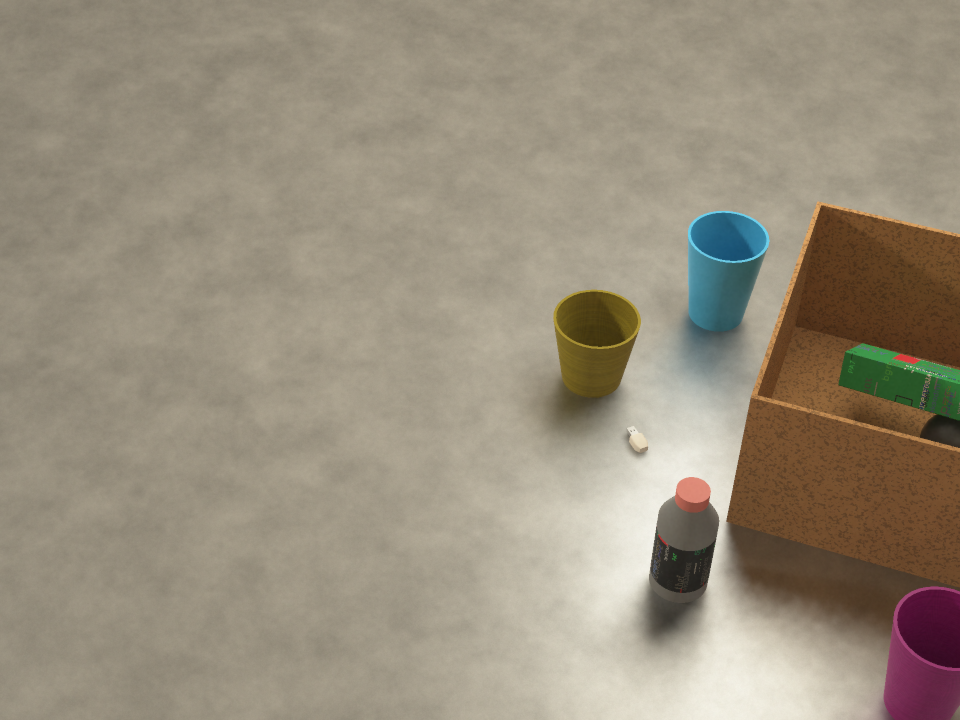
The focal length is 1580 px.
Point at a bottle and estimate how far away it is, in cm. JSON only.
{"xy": [684, 543], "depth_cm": 138.5}
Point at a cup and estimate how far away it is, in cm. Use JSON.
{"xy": [719, 279], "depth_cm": 164.5}
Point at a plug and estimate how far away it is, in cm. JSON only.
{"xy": [637, 440], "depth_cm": 157.5}
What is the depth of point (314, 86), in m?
2.027
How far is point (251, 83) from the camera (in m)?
2.029
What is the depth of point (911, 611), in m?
1.335
